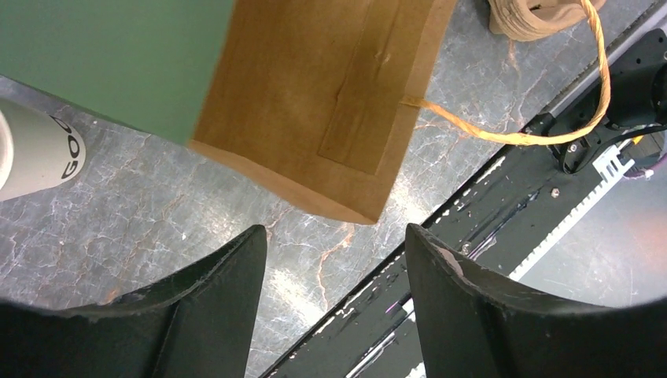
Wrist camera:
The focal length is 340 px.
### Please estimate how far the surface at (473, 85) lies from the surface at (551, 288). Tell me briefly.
Estimated: 0.265 meters.

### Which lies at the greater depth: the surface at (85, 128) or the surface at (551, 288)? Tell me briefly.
Farther: the surface at (551, 288)

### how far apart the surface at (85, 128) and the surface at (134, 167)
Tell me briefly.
Roughly 0.053 meters in a straight line.

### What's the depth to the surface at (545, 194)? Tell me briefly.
Depth: 0.400 meters.

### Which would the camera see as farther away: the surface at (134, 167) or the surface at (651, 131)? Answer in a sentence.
The surface at (651, 131) is deeper.

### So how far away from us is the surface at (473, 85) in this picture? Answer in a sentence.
The depth is 0.376 meters.

